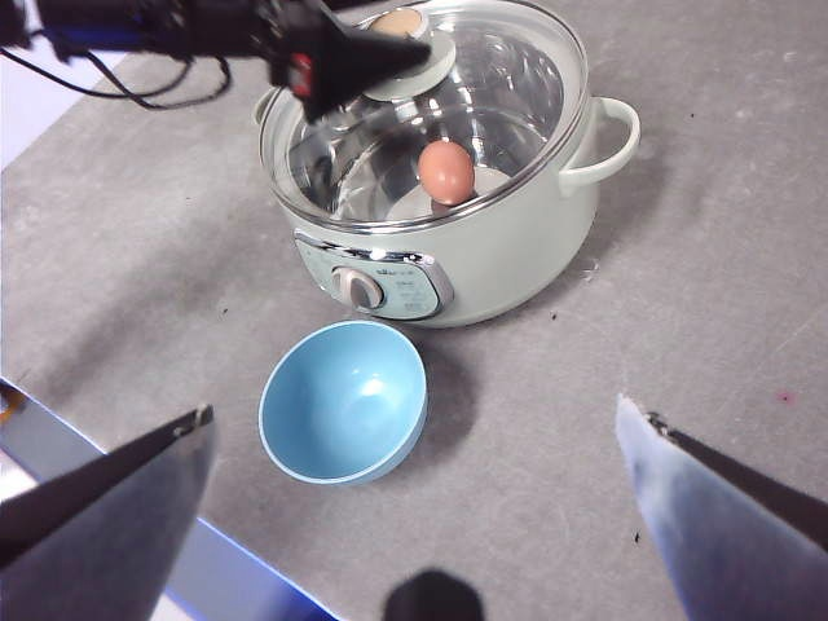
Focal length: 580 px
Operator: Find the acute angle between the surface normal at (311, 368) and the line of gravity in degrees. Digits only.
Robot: 67
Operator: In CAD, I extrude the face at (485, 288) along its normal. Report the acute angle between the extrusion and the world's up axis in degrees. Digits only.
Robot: 89
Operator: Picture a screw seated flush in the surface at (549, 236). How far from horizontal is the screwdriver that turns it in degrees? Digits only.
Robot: 1
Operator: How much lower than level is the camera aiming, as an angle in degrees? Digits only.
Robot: 54
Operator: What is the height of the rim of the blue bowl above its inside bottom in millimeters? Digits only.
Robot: 46
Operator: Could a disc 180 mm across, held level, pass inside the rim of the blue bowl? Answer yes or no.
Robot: No
